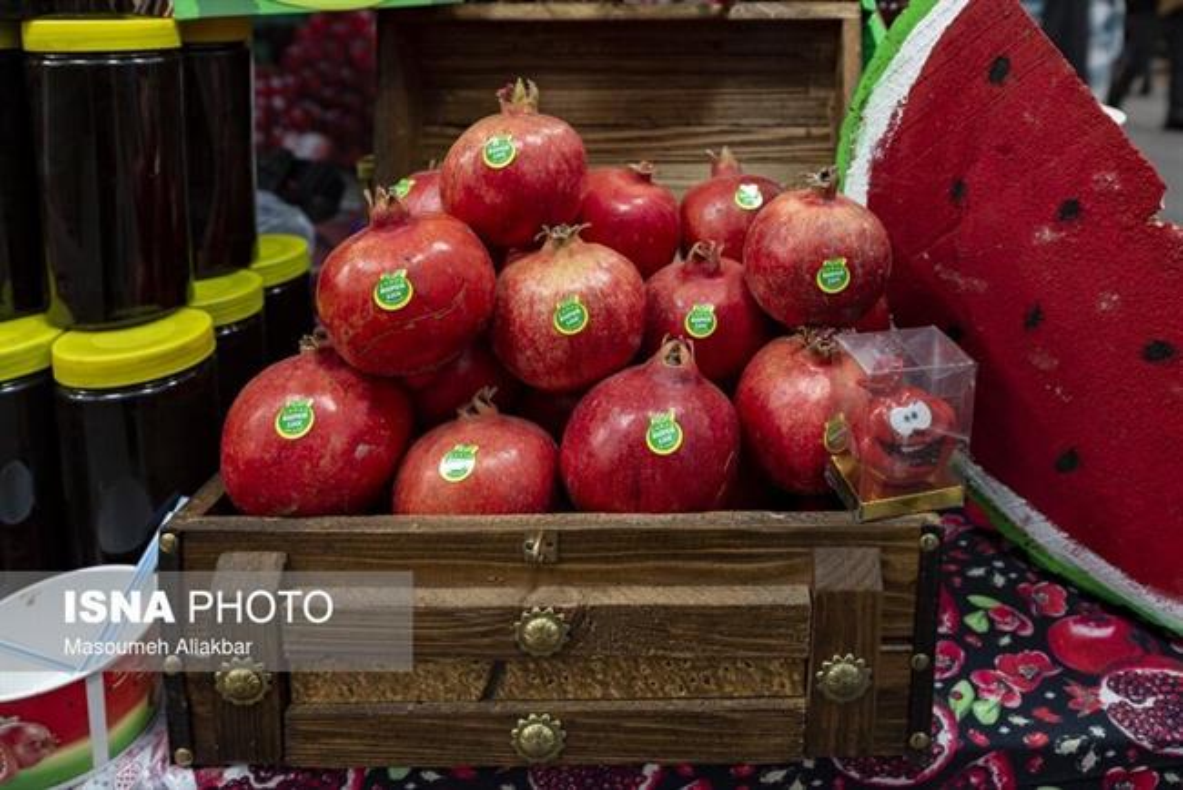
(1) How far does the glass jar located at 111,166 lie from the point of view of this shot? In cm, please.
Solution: 98.8 cm
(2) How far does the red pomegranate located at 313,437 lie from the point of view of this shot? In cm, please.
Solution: 89.9 cm
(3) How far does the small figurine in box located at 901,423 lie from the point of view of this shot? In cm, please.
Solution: 88.3 cm
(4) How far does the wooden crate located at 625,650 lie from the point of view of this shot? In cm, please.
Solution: 86.5 cm
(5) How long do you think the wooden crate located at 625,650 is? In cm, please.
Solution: 37.2 cm
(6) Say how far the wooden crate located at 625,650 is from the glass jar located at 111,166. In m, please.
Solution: 0.395 m
